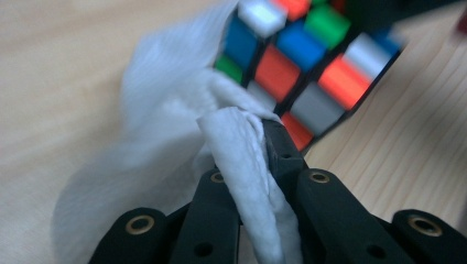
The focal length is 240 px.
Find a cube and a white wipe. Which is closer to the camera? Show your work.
Cube: pixel (308, 59), depth ≈ 8.2 cm
White wipe: pixel (165, 109), depth ≈ 10.4 cm
Depths: 8.2 < 10.4
Closer: cube
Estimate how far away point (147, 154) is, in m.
0.10
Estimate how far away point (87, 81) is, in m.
0.12
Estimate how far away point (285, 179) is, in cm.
7.7
